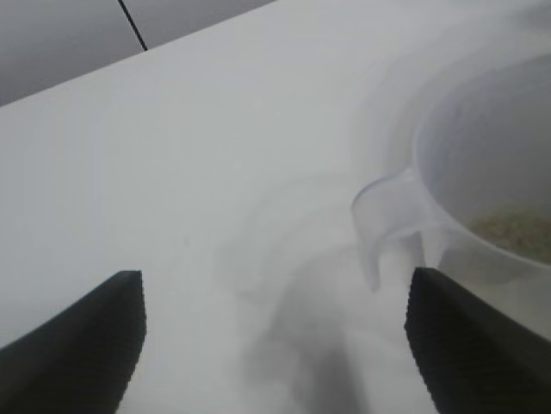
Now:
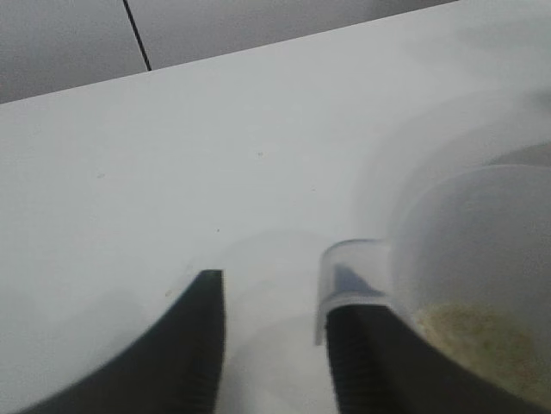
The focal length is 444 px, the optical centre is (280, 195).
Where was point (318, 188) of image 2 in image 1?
[317, 131]
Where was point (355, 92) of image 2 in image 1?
[345, 36]
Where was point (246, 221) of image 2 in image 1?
[252, 171]
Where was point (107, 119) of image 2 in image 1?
[111, 100]
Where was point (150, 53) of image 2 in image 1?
[143, 33]
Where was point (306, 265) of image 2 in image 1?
[312, 201]
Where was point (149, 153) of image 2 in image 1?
[154, 125]
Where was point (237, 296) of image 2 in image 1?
[250, 237]
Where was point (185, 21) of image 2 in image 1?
out of view
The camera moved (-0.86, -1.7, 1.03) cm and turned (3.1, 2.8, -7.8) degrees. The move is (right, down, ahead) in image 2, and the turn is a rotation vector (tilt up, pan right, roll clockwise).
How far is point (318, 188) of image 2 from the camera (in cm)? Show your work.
Match in image 1: (317, 131)
Lens distortion: small
Without the rotation = (317, 131) rotated by (-3.1, -2.8, 7.8) degrees = (302, 160)
Shift in y = 160 - 188 = -28 px
Pixels from centre = 160 - 195 = -35 px
Depth = (focal length * move down - pixels from centre * move ahead) / shift = (444 * (-1.7) - (-35) * 1.03) / (-28) = (-754.8 - (-36.05)) / (-28) = -718.75 / (-28) = 25.7 cm
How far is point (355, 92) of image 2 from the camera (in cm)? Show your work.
Match in image 1: (345, 36)
Lens distortion: small
Without the rotation = (345, 36) rotated by (-3.1, -2.8, 7.8) degrees = (341, 72)
Shift in y = 72 - 92 = -20 px
Pixels from centre = 72 - 195 = -123 px
Depth = (focal length * move down - pixels from centre * move ahead) / shift = (444 * (-1.7) - (-123) * 1.03) / (-20) = (-754.8 - (-126.69)) / (-20) = -628.11 / (-20) = 31.4 cm
